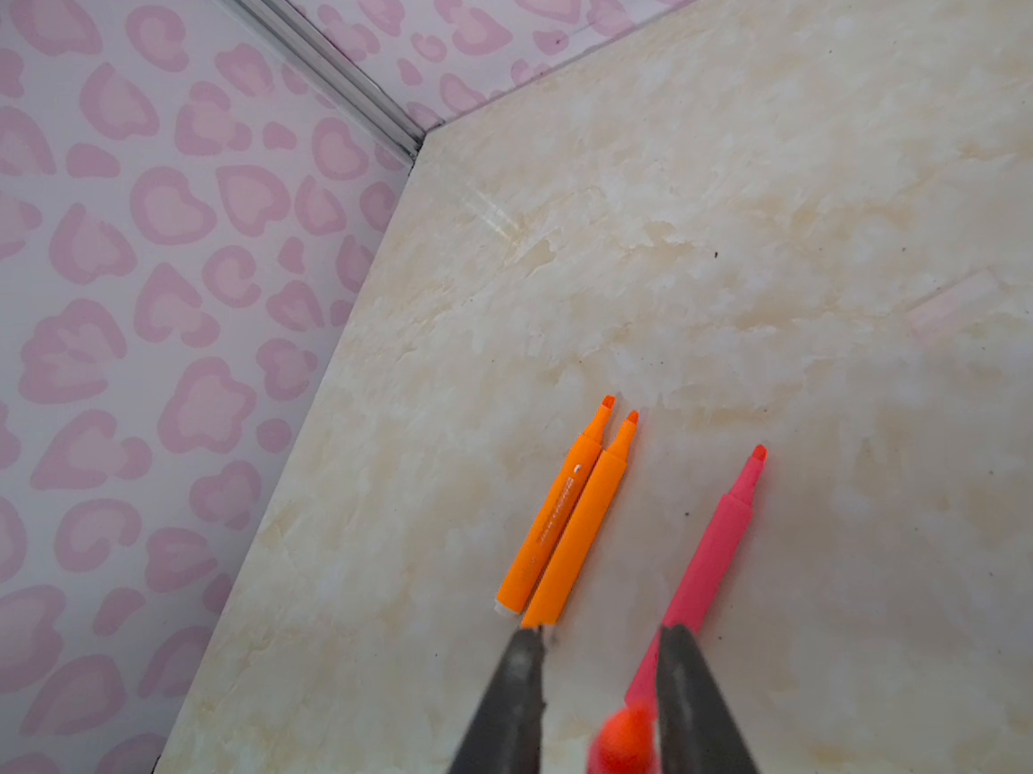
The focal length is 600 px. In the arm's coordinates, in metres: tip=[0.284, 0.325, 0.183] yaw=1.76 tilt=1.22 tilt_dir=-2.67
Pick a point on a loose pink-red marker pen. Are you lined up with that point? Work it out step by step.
Loose pink-red marker pen: at (713, 550)
Spot straight below the gripper: (898, 740)
Offset right in the image ~ -0.054 m
Offset up in the image ~ 0.068 m
Image right, in the arm's axes = (cos(yaw), sin(yaw)) = (cos(1.76), sin(1.76)) = (-0.188, 0.982)
Image up, in the arm's axes = (-sin(yaw), cos(yaw)) = (-0.982, -0.188)
Move = offset right * image right + offset up * image up = -0.054 * (-0.188, 0.982) + 0.068 * (-0.982, -0.188) = (-0.057, -0.066) m
Target = tip + move = (0.284, 0.325) + (-0.057, -0.066) = (0.227, 0.259) m
Distance to move = sqrt((-0.057)**2 + (-0.066)**2) = 0.087 m
Lined up (within 0.02 m)? 0.087 >= 0.02, so no
